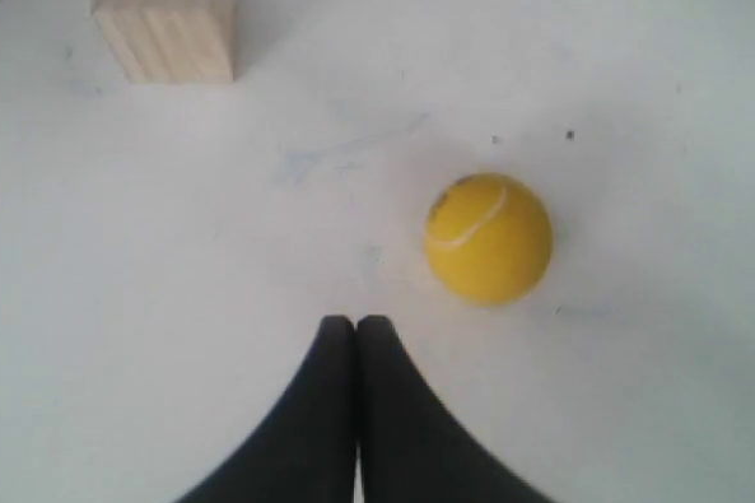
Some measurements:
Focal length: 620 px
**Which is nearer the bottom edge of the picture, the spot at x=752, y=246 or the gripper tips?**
the gripper tips

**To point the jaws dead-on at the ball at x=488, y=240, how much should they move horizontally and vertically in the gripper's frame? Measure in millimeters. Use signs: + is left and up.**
[-61, -43]

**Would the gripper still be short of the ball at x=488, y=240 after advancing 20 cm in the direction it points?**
no

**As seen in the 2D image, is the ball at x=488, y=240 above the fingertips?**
yes

